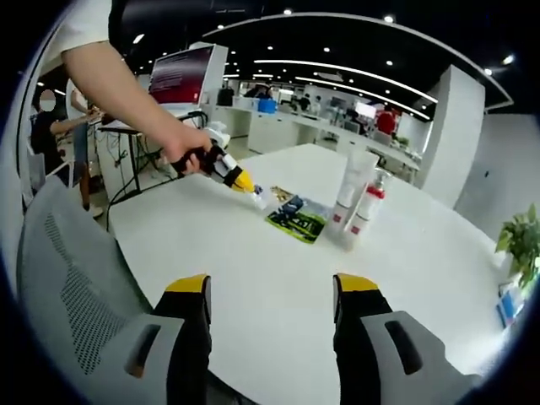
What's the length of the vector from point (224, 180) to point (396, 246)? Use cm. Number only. 45.7
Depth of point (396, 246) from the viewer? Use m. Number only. 0.371
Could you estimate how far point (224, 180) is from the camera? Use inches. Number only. 14.8
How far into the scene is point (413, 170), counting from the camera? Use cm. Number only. 186.6
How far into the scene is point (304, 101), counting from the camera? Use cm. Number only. 448.8
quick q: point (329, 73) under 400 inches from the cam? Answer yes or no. Yes.
